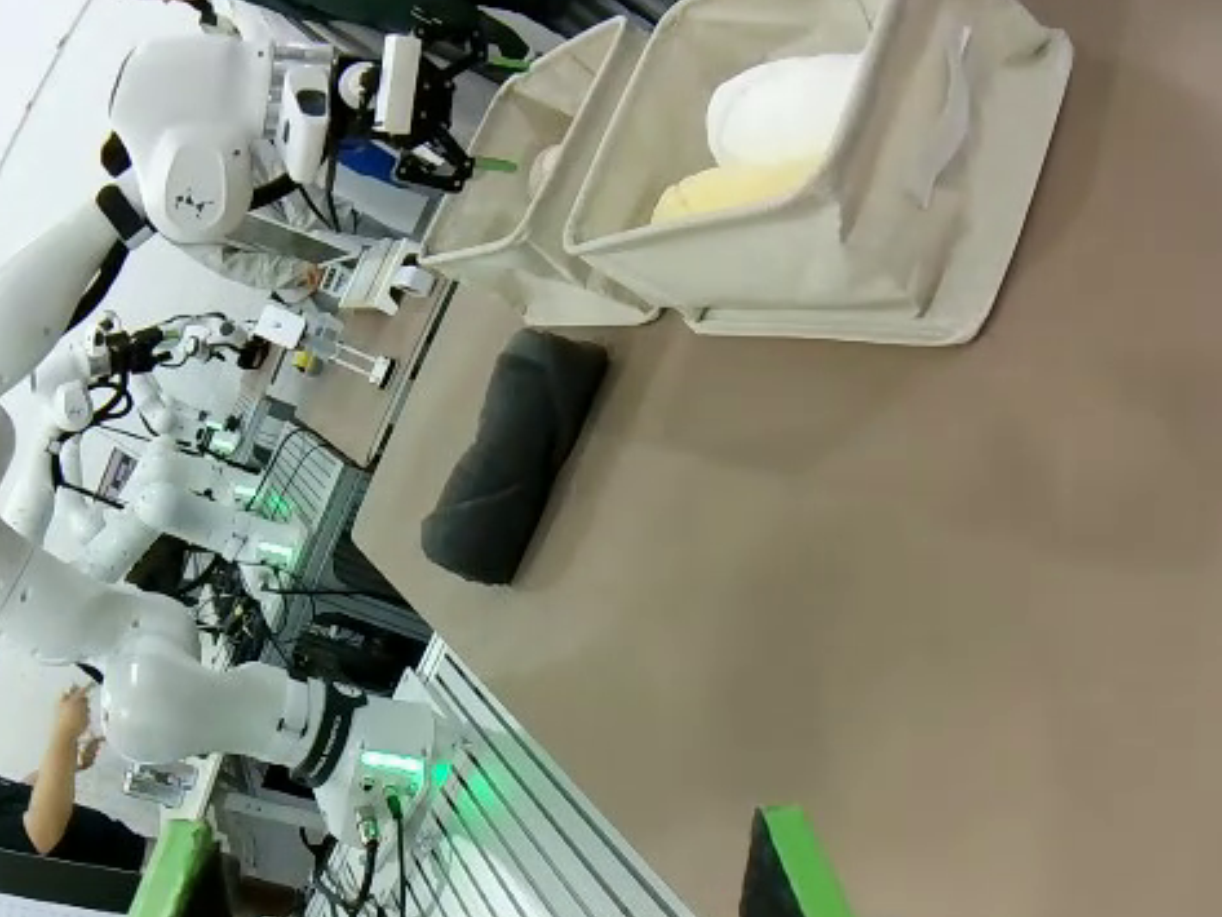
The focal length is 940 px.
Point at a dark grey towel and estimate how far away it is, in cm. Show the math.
Pixel: (517, 453)
Edge pixels: (456, 575), (566, 338)
Span in the image = sqrt((566 - 456)**2 + (575 - 338)**2) = 261 px
Actual span ~ 20.9 cm
Distance = focal length * actual span / span in the image = 940 * 20.9 / 261 = 75.3 cm
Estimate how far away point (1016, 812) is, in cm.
32.5
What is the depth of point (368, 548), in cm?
115.5
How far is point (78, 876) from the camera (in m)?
1.289
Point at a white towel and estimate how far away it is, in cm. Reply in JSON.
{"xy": [804, 96], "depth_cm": 48.2}
